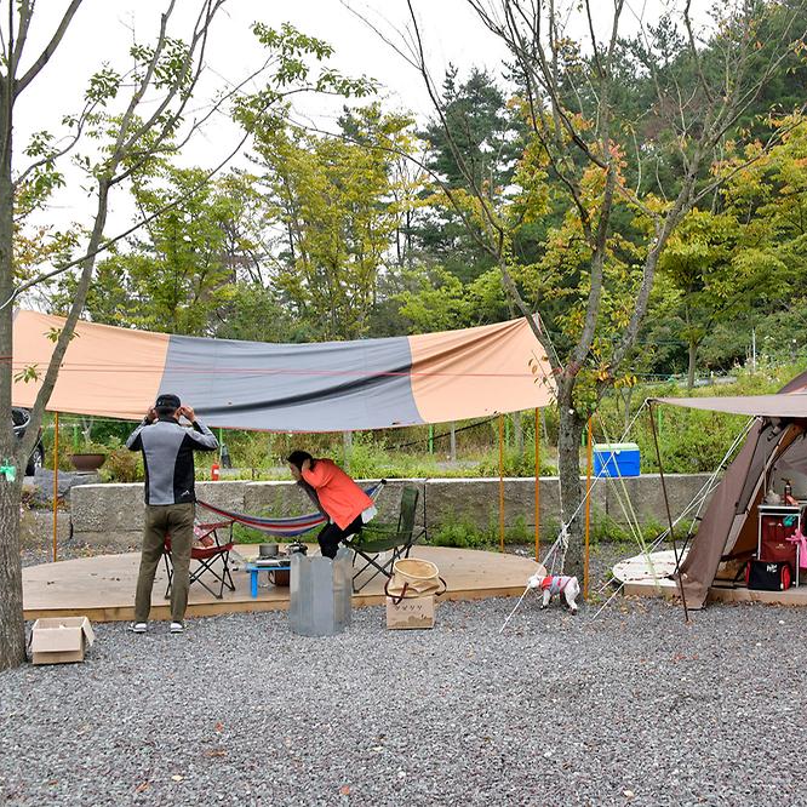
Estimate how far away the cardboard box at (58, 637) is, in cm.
446.9
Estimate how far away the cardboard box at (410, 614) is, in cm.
527.7
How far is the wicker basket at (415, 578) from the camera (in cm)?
576.6
